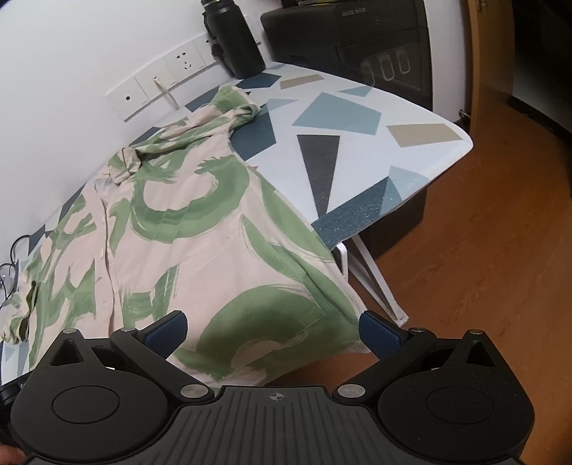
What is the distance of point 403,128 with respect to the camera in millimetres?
271

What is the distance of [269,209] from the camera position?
0.833 ft

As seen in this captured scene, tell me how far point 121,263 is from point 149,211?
7.7 cm

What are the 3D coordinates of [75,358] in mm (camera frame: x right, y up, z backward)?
(-70, -39, -71)

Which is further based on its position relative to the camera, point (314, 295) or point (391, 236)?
point (391, 236)

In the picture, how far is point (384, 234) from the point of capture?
0.847 m

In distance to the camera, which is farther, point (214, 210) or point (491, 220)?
point (491, 220)

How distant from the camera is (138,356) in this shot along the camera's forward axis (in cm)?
7.0

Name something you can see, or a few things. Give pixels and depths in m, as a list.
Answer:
- black appliance (357,39): 0.365 m
- dark bottle (234,36): 0.459 m
- orange-brown floor (482,268): 0.745 m
- table cover (357,142): 0.281 m

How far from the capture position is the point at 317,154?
290 millimetres

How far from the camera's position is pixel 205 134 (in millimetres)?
386

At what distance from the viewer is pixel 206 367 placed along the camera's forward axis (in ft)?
0.757

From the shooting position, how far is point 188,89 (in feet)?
1.859

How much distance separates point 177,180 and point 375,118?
273mm

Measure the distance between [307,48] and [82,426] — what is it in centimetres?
61.3

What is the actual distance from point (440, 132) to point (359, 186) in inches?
5.37

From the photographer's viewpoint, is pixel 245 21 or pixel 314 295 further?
pixel 245 21

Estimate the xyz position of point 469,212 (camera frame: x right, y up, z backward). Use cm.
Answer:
(79.9, 13.9, -87.4)
